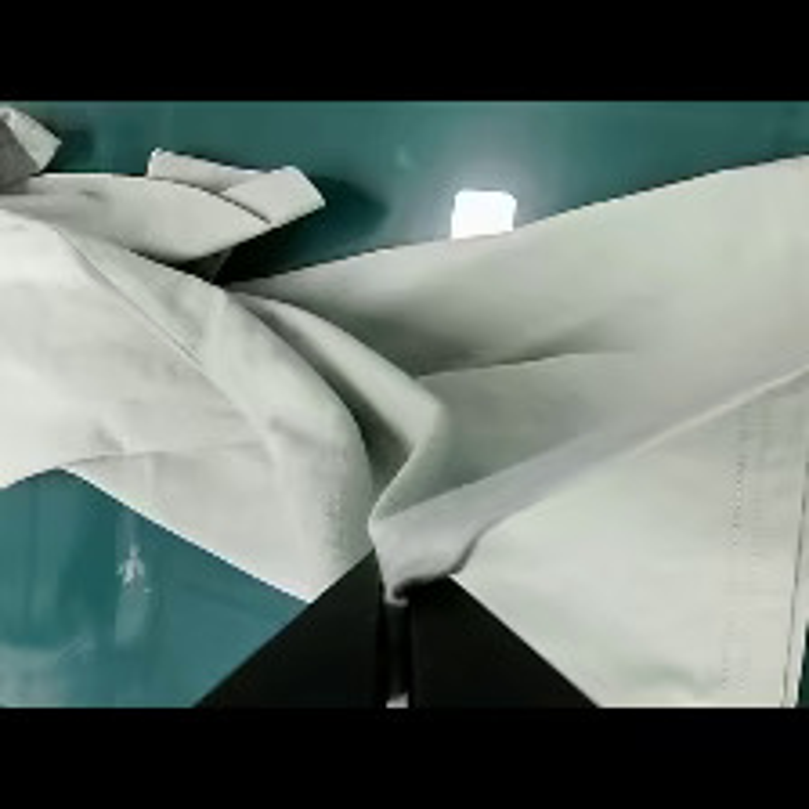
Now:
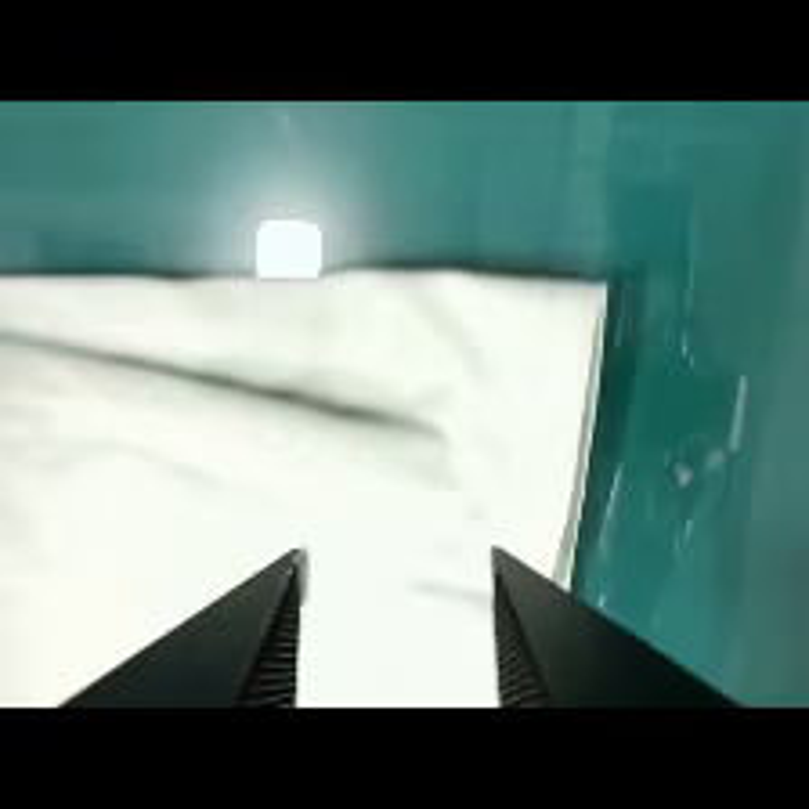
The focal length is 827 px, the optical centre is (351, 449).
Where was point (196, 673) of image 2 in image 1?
on the gripper
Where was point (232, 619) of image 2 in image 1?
on the gripper
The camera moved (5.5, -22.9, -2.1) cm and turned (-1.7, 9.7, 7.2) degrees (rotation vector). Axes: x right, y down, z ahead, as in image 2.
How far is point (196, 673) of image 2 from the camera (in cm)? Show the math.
Same point in image 1: it moves with the camera, so can't triangulate
Depth by eye ≈ 11.1 cm
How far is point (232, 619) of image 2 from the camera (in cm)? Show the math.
Same point in image 1: it moves with the camera, so can't triangulate
Depth by eye ≈ 12.9 cm
